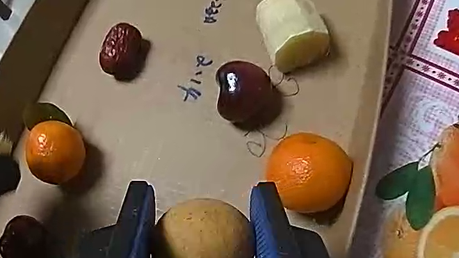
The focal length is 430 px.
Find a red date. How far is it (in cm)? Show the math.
Location: (122, 50)
Opposite edges: (112, 76), (136, 27)
Apparent span = sqrt((136 - 112)^2 + (76 - 27)^2) = 55 px
True span: about 3.2 cm
Depth = focal length * true span / apparent span = 430 * 3.2 / 55 = 25.0 cm
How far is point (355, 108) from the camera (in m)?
0.201
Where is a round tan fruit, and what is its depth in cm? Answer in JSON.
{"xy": [202, 241], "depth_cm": 10.4}
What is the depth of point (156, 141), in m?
0.225
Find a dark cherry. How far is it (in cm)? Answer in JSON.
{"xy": [243, 93], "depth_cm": 20.0}
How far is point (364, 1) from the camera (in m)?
0.228
